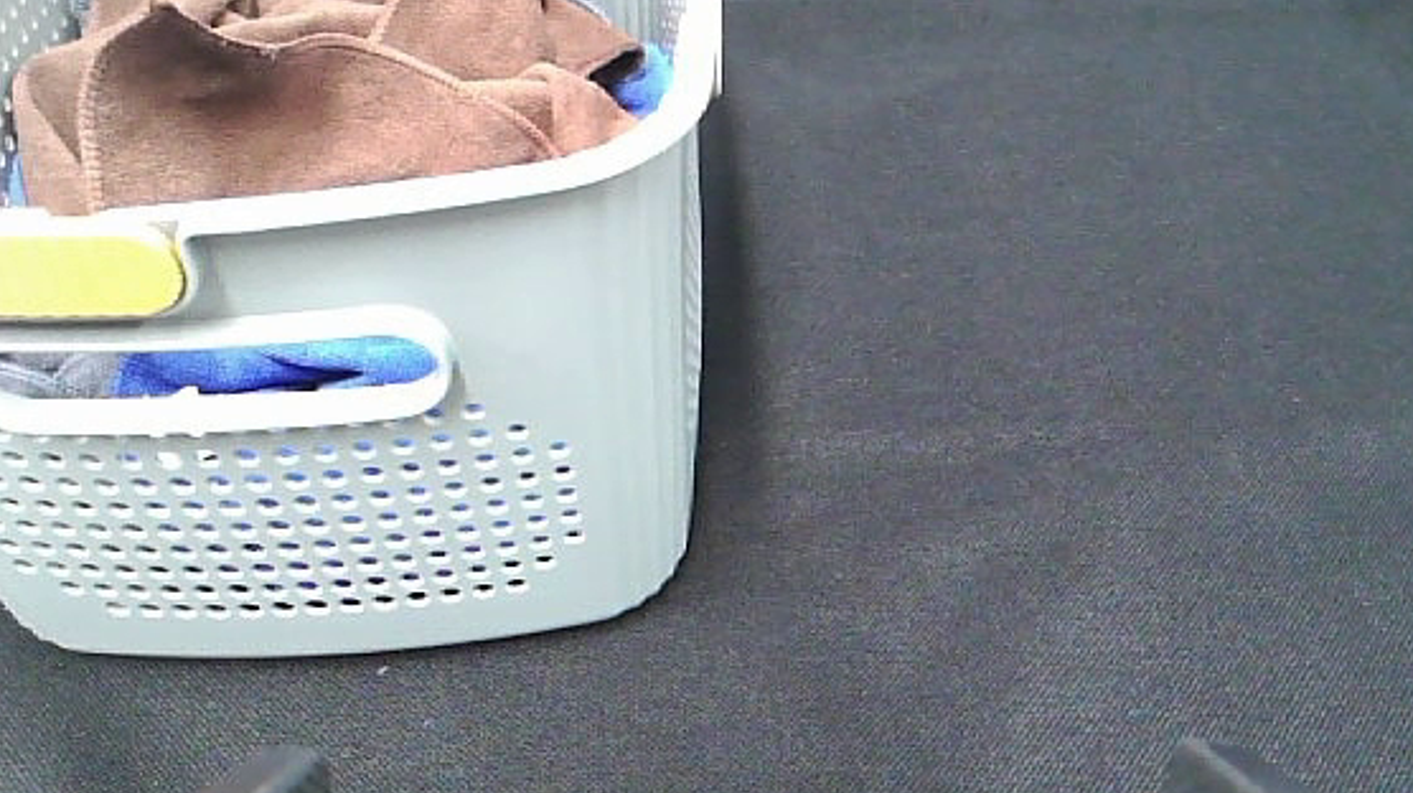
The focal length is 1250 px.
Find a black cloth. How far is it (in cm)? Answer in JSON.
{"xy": [1081, 461], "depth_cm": 48.3}
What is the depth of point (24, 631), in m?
0.434
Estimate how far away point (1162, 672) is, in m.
0.420
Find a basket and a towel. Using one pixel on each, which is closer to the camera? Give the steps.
Basket: pixel (448, 219), depth ≈ 28.1 cm
Towel: pixel (321, 82), depth ≈ 44.9 cm
Compare the depths: 28.1 < 44.9
Answer: basket
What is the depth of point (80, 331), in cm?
29.0
